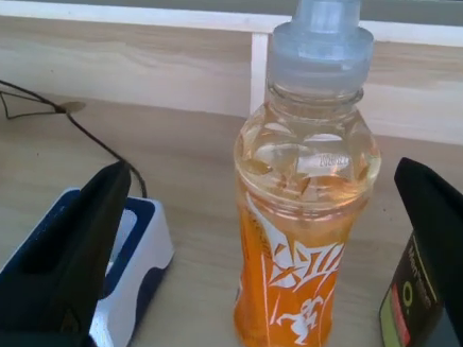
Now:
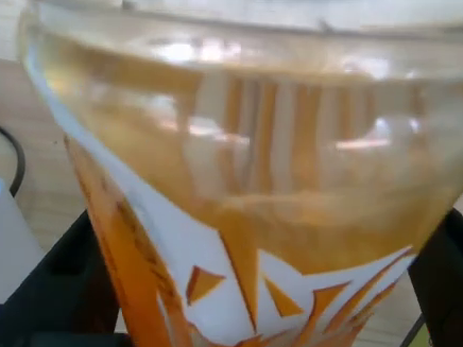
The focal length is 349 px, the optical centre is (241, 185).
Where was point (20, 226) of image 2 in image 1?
[167, 227]
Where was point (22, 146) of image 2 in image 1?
[138, 171]
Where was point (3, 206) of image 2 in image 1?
[162, 217]
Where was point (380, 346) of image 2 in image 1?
[369, 306]
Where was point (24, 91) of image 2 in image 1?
[131, 128]
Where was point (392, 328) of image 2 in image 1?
[378, 297]
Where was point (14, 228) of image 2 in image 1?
[164, 228]
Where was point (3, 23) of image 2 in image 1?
[113, 76]
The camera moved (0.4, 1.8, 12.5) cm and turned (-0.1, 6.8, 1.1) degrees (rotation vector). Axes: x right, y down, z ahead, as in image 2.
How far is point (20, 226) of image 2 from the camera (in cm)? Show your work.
In image 1: (167, 227)
Lens distortion: small
With the camera's turn undone = (167, 227) rotated by (0.1, -6.8, -1.1) degrees = (123, 230)
Parallax in x = 123 − 20 = 103 px
Pixels from centre = 123 − 241 = -118 px
Depth = (focal length × move right − pixels from centre × move ahead) / parallax = (349 × 0.4 − (-118) × 12.5) / 103 = (139.6 − (-1475)) / 103 = 1614.6 / 103 = 15.7 cm
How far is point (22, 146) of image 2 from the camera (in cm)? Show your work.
In image 1: (138, 171)
Lens distortion: small
With the camera's turn undone = (138, 171) rotated by (0.1, -6.8, -1.1) degrees = (91, 172)
Parallax in x = 91 − 22 = 69 px
Pixels from centre = 91 − 241 = -150 px
Depth = (focal length × move right − pixels from centre × move ahead) / parallax = (349 × 0.4 − (-150) × 12.5) / 69 = (139.6 − (-1875)) / 69 = 2014.6 / 69 = 29.2 cm
